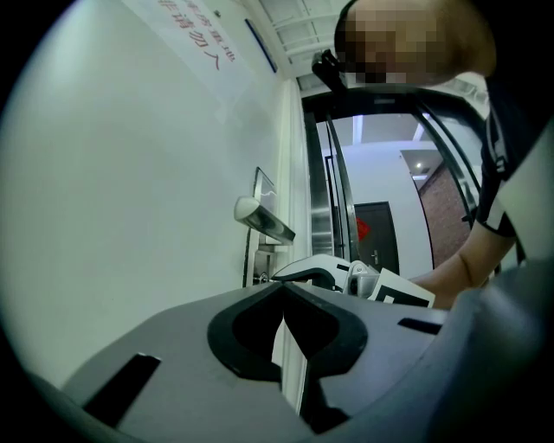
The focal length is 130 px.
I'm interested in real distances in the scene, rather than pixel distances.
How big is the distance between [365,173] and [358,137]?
1.120 metres

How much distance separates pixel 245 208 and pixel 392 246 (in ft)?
11.164

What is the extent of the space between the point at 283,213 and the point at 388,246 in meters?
3.197

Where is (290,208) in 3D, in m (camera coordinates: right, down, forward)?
(0.027, -0.027, 0.298)

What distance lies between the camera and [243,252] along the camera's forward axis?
189 mm

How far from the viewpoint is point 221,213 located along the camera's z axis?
157 mm

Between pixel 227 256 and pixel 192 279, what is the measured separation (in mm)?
54

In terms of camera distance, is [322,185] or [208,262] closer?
[208,262]

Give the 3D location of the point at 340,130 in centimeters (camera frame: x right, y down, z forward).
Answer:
(169.7, -249.0, 295.6)

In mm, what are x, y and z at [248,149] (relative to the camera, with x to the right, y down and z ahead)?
(-55, -130, 215)

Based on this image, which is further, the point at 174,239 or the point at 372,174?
the point at 372,174

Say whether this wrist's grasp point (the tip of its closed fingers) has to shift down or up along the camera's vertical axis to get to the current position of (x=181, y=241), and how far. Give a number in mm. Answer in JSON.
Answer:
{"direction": "up", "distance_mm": 34}

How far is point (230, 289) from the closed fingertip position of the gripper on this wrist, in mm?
94

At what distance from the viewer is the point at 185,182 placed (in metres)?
0.113

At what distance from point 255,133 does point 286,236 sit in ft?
0.736

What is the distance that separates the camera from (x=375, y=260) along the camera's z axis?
2.365m

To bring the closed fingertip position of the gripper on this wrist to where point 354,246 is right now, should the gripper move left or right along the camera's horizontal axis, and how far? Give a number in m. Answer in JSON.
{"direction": "right", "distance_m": 0.319}

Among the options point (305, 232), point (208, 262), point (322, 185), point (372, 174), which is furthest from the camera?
point (372, 174)

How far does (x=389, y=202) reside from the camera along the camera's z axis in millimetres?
2534

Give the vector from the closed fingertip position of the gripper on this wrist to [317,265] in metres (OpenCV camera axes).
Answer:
(0.045, 0.008, 0.061)

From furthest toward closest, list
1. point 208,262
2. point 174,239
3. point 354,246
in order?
point 354,246
point 208,262
point 174,239

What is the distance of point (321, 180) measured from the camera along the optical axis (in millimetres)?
684

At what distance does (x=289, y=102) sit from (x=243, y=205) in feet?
2.053

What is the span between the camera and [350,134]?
2.956m

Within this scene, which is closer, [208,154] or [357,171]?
[208,154]

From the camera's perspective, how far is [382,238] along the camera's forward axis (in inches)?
95.28

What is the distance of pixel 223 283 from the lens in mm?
147
